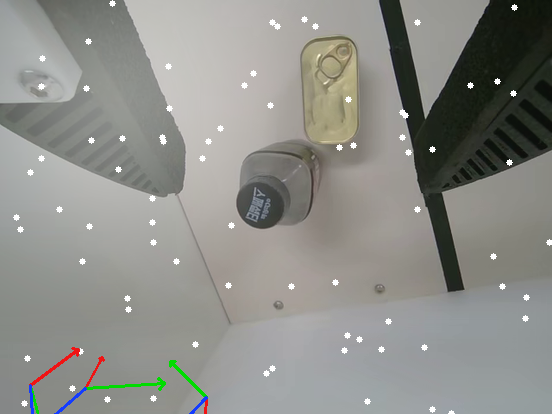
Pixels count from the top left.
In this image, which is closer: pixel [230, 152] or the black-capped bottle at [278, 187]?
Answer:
black-capped bottle at [278, 187]
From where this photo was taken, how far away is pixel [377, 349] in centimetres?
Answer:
36.5
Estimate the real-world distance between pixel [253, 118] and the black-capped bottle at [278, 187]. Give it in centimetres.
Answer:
17.9
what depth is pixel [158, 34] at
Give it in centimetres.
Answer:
40.2
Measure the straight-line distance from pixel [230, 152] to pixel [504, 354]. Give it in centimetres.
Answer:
35.5
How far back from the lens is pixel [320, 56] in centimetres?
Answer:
32.5
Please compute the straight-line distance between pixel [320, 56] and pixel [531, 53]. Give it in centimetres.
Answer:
28.9
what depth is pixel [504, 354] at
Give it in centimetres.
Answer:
30.5
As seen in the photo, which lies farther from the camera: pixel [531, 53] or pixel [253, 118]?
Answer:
pixel [253, 118]
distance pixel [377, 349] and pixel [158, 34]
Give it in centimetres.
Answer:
44.1
